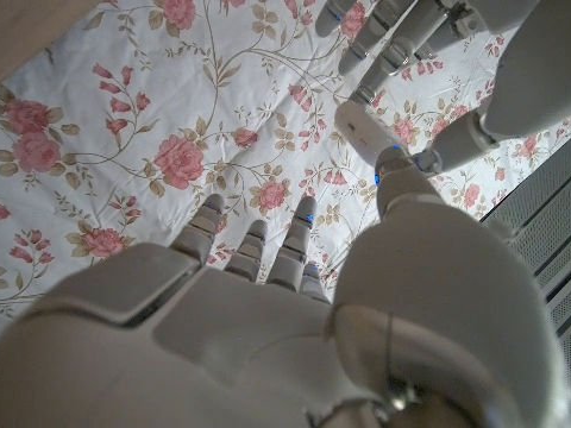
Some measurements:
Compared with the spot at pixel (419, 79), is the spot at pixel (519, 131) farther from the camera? No
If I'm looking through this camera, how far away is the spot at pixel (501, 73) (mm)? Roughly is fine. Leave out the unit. 109
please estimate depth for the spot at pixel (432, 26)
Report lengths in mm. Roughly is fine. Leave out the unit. 160
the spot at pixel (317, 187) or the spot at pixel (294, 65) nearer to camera spot at pixel (294, 65)
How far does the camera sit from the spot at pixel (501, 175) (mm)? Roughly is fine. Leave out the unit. 713
